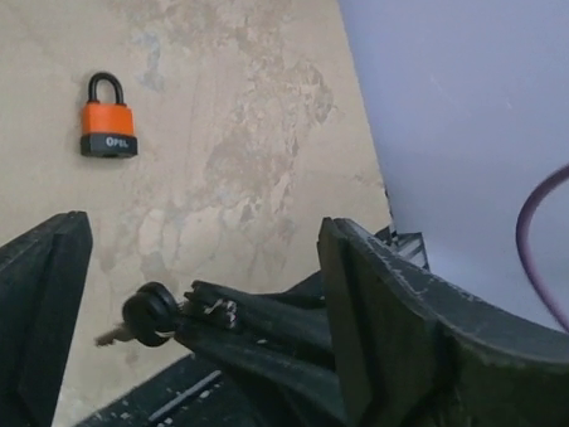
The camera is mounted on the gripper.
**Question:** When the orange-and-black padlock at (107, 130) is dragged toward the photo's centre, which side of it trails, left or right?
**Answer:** left

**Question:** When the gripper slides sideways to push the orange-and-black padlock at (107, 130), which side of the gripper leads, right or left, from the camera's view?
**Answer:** left

